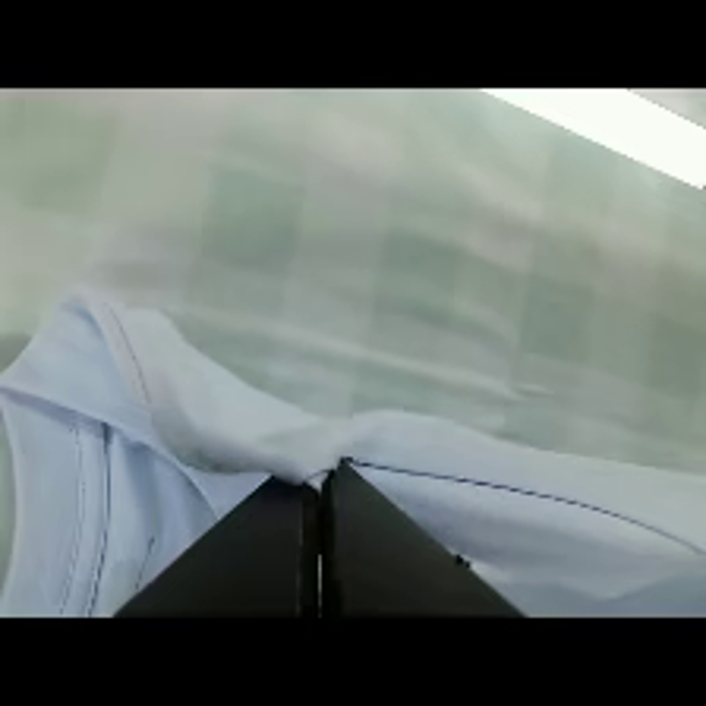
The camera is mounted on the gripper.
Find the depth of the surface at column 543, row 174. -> 365 mm
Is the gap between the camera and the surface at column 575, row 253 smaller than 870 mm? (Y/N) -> Y
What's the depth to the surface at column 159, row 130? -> 298 mm
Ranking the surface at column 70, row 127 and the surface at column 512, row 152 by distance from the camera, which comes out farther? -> The surface at column 512, row 152
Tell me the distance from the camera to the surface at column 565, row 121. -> 370 mm
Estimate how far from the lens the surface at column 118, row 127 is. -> 292 mm
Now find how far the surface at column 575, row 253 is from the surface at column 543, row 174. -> 41 mm
